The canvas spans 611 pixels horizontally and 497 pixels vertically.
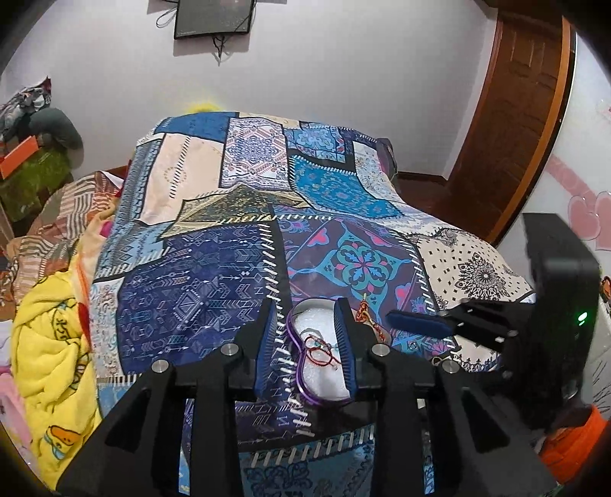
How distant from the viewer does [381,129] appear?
152.0 centimetres

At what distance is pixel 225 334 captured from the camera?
202 mm

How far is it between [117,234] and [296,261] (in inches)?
12.48

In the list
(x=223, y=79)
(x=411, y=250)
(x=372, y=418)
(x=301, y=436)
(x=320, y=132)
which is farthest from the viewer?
(x=223, y=79)

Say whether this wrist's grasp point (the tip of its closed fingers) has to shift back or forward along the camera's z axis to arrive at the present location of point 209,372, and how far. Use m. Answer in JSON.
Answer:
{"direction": "back", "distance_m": 0.066}

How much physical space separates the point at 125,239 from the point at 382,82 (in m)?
1.66

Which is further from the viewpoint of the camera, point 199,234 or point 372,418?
point 199,234

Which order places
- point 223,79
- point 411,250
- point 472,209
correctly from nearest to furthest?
point 411,250 → point 223,79 → point 472,209

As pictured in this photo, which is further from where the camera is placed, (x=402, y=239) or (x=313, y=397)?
(x=402, y=239)

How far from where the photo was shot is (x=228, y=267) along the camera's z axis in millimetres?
241

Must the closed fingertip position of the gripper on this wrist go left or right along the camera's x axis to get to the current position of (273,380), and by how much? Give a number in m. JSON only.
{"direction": "left", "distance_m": 0.029}

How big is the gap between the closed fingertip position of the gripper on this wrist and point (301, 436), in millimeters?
119

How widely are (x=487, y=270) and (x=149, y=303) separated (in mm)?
477

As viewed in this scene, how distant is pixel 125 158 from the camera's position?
1081 mm

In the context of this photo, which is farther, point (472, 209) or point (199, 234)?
point (472, 209)

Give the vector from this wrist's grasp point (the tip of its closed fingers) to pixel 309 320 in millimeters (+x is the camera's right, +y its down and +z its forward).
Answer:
(3, 35, 84)

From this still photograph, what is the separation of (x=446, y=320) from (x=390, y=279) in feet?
0.43

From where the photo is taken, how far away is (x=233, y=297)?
23.0 cm

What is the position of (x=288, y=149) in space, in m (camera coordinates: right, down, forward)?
(-0.051, -0.270, 0.615)

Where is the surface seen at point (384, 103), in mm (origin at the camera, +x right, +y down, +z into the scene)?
(546, -1005, 1370)

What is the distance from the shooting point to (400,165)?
6.003ft

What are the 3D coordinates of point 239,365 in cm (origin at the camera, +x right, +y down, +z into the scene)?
(-2.4, 4.1, 7.2)

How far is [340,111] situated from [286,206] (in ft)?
4.32

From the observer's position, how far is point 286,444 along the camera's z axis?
0.447 ft

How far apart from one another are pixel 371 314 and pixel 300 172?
43.6 cm

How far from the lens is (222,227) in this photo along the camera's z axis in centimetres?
28.9

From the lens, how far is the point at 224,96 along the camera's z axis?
3.563ft
